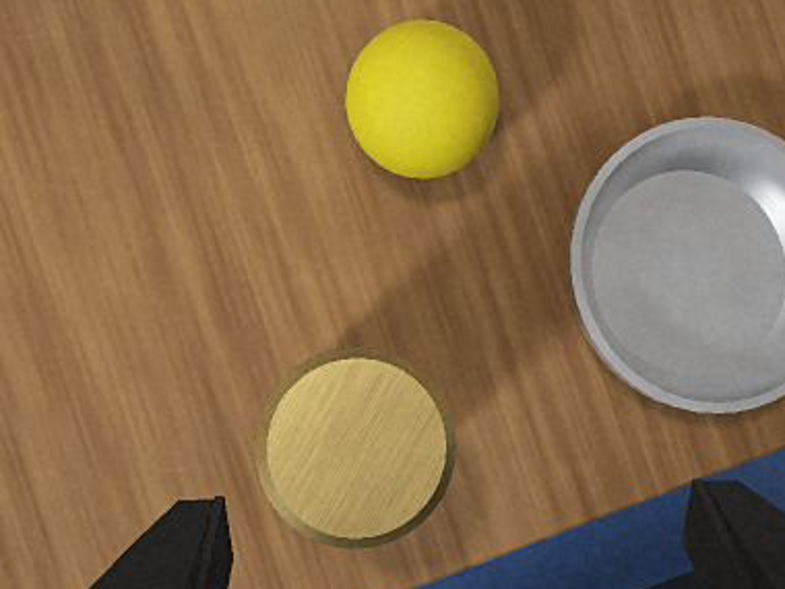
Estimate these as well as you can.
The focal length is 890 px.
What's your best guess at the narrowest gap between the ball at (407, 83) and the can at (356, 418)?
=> 83 mm
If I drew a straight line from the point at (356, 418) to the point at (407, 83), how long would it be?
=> 146 mm
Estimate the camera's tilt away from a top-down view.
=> 9 deg
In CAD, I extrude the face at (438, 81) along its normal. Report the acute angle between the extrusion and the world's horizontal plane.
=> 83 deg
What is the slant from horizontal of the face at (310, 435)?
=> 0 deg
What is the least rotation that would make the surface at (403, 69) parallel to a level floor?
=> 21 deg
